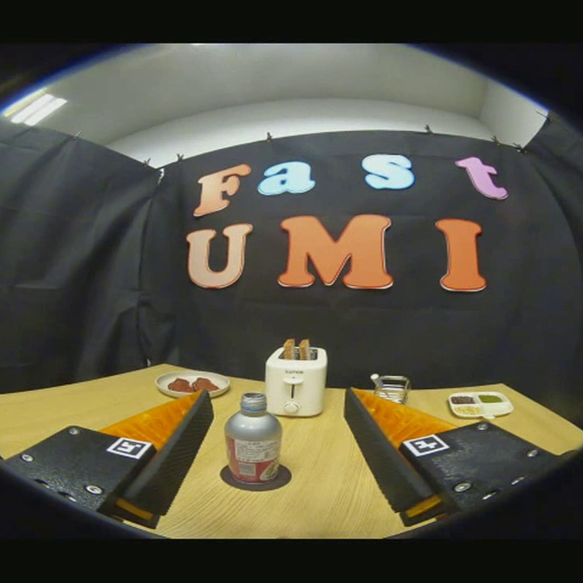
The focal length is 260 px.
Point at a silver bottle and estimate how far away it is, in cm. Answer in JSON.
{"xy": [253, 426], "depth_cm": 26.9}
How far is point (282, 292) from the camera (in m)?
0.876
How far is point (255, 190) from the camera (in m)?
0.919
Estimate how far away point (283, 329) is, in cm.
87.6
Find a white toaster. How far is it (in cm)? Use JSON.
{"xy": [297, 377], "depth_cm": 50.5}
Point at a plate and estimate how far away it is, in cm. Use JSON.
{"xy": [189, 375], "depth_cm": 81.4}
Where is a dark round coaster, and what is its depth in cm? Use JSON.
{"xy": [282, 478], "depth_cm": 29.9}
